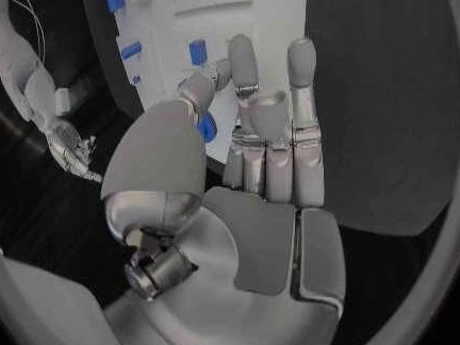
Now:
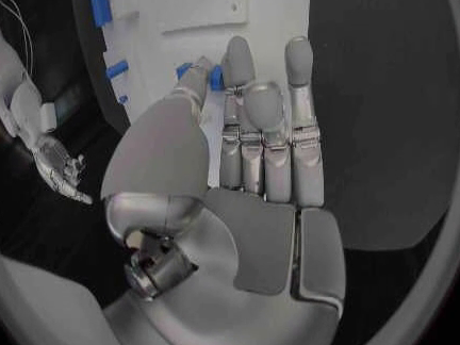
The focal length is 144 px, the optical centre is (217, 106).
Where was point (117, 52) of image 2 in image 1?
[130, 35]
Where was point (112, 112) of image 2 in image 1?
[123, 95]
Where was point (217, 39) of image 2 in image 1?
[225, 19]
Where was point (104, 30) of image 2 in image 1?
[117, 15]
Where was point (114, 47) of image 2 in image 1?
[127, 30]
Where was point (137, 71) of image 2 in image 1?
[151, 52]
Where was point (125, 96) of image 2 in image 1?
[138, 76]
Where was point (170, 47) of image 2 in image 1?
[182, 27]
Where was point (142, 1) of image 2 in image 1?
out of view
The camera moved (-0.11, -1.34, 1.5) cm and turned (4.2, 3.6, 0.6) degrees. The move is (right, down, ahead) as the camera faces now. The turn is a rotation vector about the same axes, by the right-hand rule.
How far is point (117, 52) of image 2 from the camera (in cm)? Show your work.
Same point in image 1: (130, 35)
Lens distortion: too large to triangulate
Estimated depth ≈ 22.7 cm
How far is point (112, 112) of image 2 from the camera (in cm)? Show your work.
Same point in image 1: (123, 95)
Lens distortion: too large to triangulate
Estimated depth ≈ 45.0 cm
